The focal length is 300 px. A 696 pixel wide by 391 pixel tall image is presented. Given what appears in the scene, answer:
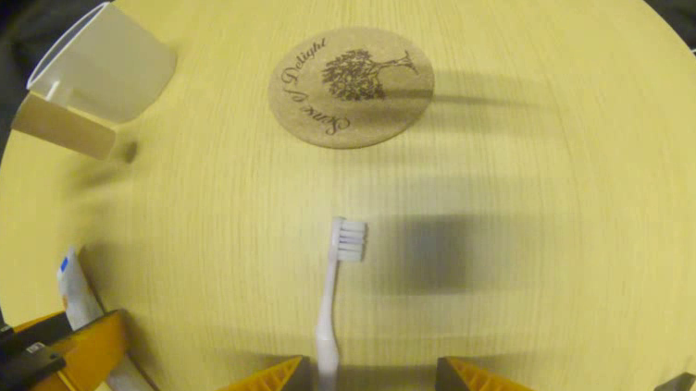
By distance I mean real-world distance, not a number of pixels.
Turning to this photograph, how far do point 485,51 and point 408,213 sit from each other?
14.3cm

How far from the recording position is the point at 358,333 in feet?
0.500

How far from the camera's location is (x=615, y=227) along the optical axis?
13.8cm

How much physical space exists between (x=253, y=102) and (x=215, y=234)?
101 millimetres

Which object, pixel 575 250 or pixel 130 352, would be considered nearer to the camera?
pixel 575 250

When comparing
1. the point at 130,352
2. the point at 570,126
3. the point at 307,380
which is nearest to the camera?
the point at 307,380

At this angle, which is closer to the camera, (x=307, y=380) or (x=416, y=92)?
(x=307, y=380)

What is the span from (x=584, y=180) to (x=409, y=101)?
0.394 ft

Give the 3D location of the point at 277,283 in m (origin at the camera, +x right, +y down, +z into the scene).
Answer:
(-0.041, 0.055, 0.165)

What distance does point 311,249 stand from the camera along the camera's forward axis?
165mm

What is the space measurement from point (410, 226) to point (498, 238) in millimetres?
49

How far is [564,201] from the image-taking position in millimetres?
148

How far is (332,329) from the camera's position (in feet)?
0.505

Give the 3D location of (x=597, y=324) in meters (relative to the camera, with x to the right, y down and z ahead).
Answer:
(0.159, 0.082, 0.128)

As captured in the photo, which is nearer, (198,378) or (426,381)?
(426,381)

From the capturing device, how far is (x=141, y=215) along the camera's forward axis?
0.192 m

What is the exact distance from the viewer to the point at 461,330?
0.471ft

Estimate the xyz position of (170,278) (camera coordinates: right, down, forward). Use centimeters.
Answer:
(-12.4, 5.7, 17.8)

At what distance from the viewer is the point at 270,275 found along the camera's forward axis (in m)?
0.166

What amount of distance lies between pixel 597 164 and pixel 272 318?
0.759ft

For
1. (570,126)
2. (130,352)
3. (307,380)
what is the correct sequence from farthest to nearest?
1. (130,352)
2. (570,126)
3. (307,380)

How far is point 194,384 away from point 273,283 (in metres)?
0.119

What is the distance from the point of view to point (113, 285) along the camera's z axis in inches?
7.40
